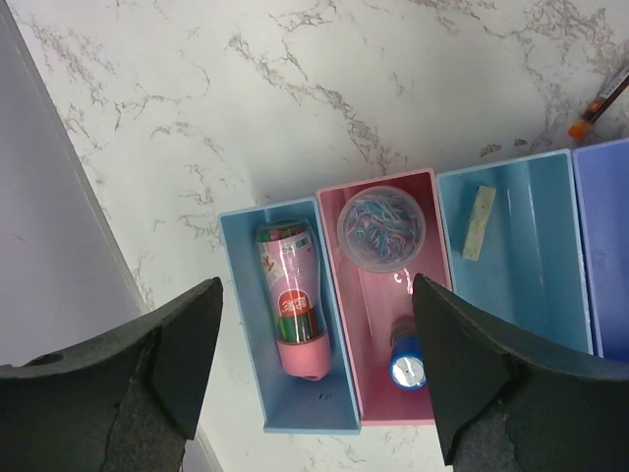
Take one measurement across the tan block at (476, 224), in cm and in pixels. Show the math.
Actual span ≈ 5.3 cm
Edges: (468, 258), (487, 186)
Span in the image = √((487 − 468)² + (258 − 186)²) = 74 px
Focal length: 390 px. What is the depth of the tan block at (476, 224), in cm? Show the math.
Distance = focal length × actual span ÷ span in the image = 390 × 5.3 ÷ 74 = 27.9 cm
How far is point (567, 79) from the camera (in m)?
0.268
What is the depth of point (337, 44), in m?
0.299
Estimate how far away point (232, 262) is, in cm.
27.7
